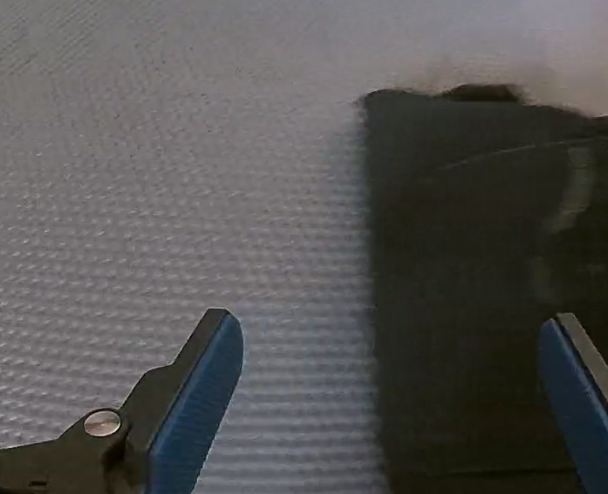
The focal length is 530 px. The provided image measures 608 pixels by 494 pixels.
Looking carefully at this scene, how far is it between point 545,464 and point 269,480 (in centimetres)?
9.8

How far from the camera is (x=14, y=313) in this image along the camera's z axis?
196mm

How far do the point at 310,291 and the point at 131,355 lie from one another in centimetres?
7.7

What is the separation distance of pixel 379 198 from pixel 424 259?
3.8cm

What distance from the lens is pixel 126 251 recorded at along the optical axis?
0.706 ft

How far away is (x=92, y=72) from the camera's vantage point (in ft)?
0.84

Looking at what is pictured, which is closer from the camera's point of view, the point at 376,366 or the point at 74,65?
the point at 376,366

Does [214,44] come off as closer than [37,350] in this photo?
No

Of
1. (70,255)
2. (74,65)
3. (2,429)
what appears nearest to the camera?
(2,429)

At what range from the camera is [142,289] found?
0.21m

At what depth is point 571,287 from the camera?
0.610 feet

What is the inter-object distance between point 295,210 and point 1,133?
157 mm

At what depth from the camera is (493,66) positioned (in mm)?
290

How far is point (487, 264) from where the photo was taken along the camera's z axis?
0.19m

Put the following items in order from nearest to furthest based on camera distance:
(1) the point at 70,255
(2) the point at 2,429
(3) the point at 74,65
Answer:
1. (2) the point at 2,429
2. (1) the point at 70,255
3. (3) the point at 74,65

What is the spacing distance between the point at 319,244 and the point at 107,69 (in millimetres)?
149

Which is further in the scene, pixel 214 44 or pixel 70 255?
pixel 214 44

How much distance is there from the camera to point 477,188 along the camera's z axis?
206 millimetres

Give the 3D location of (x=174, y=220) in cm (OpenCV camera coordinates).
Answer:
(-5.6, -1.0, 22.3)

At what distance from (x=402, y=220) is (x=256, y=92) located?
10.4 centimetres

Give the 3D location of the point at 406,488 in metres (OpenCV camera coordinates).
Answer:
(0.034, 0.089, 0.175)

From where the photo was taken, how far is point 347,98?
0.26 metres

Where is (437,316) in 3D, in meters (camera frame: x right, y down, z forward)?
(0.049, 0.027, 0.192)
